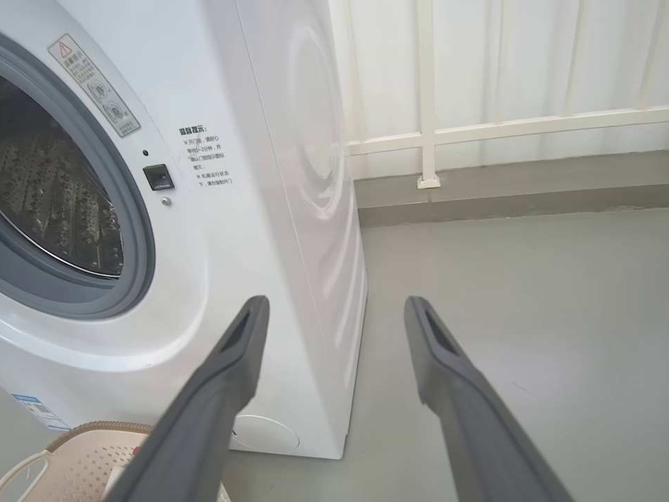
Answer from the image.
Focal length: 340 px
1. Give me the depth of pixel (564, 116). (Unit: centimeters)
108.8 centimetres
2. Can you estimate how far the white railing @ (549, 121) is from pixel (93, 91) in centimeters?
121.1 centimetres
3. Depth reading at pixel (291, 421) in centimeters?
44.7 centimetres
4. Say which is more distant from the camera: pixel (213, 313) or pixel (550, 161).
Pixel (550, 161)
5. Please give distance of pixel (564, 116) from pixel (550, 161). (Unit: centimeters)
18.4 centimetres
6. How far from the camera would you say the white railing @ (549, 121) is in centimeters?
108.6 centimetres
